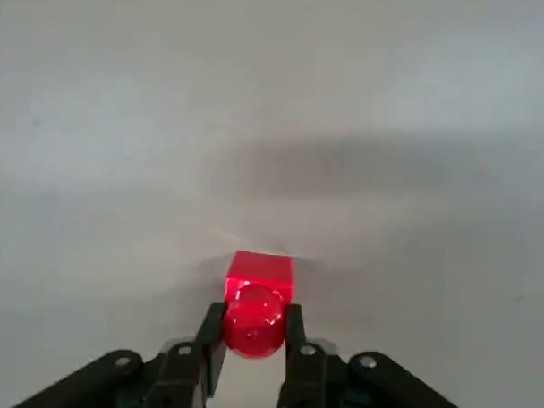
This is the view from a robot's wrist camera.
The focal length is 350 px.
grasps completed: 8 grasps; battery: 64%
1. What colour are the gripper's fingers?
The gripper's fingers are black.
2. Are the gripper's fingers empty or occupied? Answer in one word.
Occupied
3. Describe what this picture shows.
A glossy red object with a rounded front and a flat-topped, boxy back sits between two black gripper fingers, above a plain pale grey surface.
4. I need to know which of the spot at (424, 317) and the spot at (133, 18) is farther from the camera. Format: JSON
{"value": "spot at (424, 317)"}
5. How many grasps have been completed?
8 grasps
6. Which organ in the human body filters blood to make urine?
The kidney
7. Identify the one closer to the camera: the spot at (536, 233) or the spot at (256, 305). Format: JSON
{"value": "spot at (256, 305)"}
